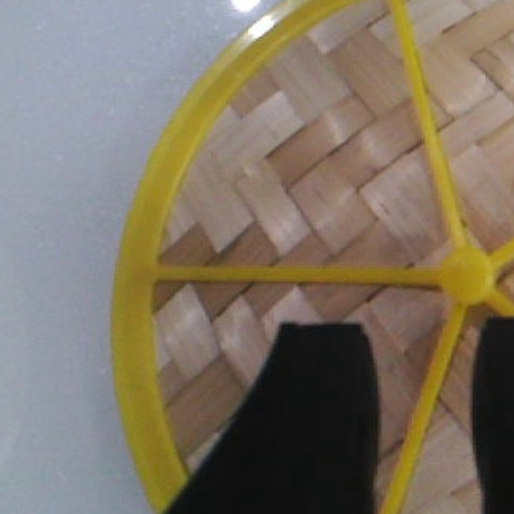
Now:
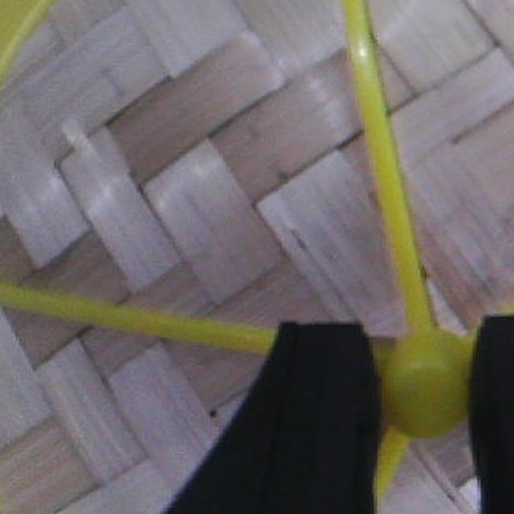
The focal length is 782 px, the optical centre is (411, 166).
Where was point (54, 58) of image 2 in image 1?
[234, 124]
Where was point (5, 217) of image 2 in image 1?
[198, 223]
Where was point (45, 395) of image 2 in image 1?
[216, 340]
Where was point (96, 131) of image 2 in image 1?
[260, 161]
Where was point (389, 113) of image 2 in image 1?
[438, 130]
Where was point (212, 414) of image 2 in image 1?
hidden
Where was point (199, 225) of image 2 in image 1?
[323, 207]
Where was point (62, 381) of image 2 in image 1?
[230, 326]
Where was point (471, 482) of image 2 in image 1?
hidden
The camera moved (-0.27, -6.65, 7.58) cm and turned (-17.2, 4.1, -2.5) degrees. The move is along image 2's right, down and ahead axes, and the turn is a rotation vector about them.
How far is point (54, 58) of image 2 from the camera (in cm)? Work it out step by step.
Same point in image 1: (234, 124)
Lens distortion: small
With the camera's turn undone = (234, 124) rotated by (17.2, -4.1, 2.5) degrees = (167, -136)
Disparity in y = -136 - 58 = -194 px
Pixels from centre = -136 - 166 = -302 px
Depth = (focal length · move down - pixels from centre · move ahead) / disparity = (782 · (-6.65) - (-302) · 7.58) / (-194) = (-5200.3 - (-2289.16)) / (-194) = -2911.14 / (-194) = 15.0 cm
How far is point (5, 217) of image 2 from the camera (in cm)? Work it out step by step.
Same point in image 1: (198, 223)
Lens distortion: small
With the camera's turn undone = (198, 223) rotated by (17.2, -4.1, 2.5) degrees = (133, -28)
Disparity in y = -28 - 217 = -245 px
Pixels from centre = -28 - 166 = -194 px
Depth = (focal length · move down - pixels from centre · move ahead) / disparity = (782 · (-6.65) - (-194) · 7.58) / (-245) = (-5200.3 - (-1470.52)) / (-245) = -3729.78 / (-245) = 15.2 cm
